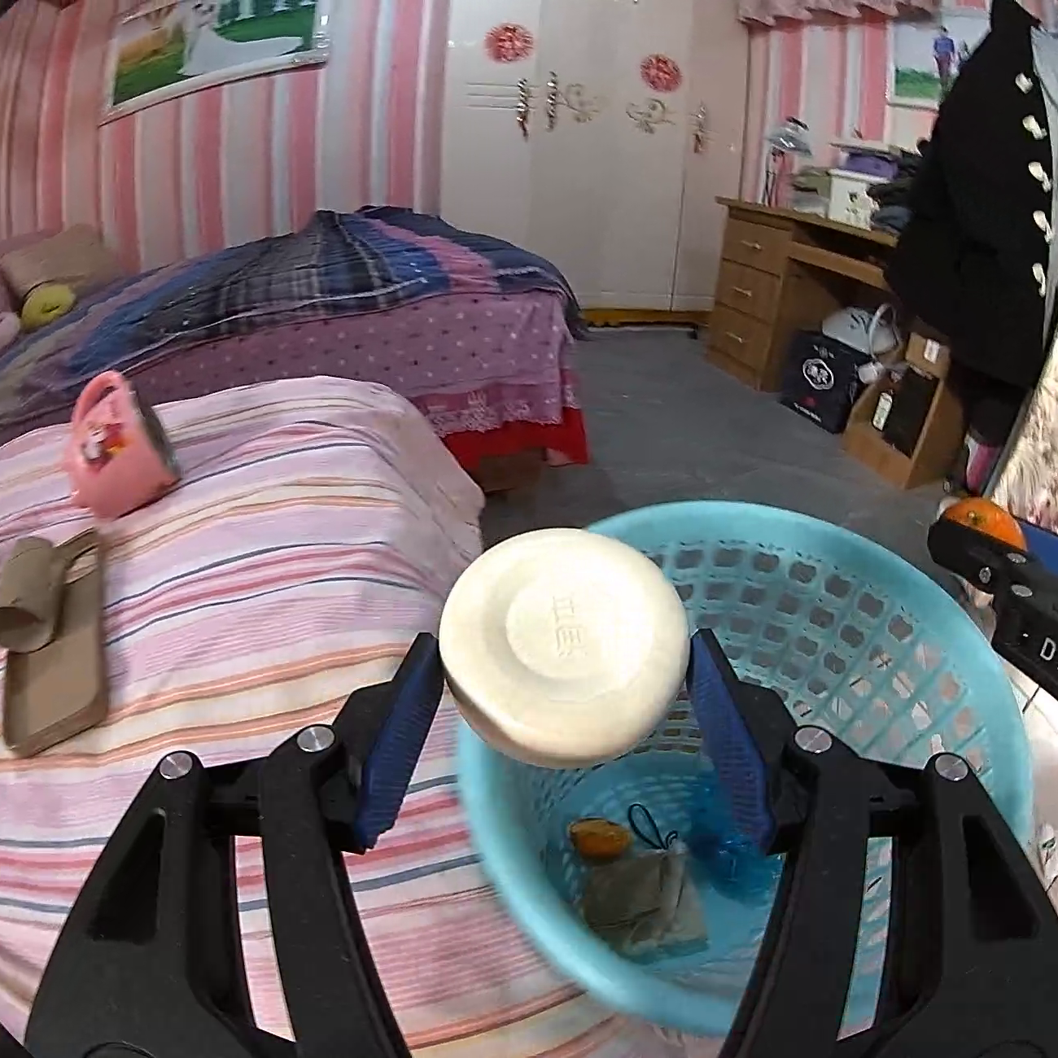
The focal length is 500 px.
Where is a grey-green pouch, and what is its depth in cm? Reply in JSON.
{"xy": [644, 904], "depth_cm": 25.1}
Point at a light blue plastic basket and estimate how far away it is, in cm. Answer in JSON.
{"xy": [726, 522], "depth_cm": 26.1}
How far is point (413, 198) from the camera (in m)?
2.19
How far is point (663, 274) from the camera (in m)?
2.33
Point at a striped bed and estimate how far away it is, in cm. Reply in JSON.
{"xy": [238, 570], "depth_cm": 19.9}
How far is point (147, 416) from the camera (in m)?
0.25
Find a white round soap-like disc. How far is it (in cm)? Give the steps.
Pixel: (563, 644)
Opposite edges: (439, 648), (689, 648)
Size in the image = 689 - 439 = 250 px
Physical size ≈ 5.7 cm
Depth = focal length * physical size / size in the image = 500 * 5.7 / 250 = 11.4 cm
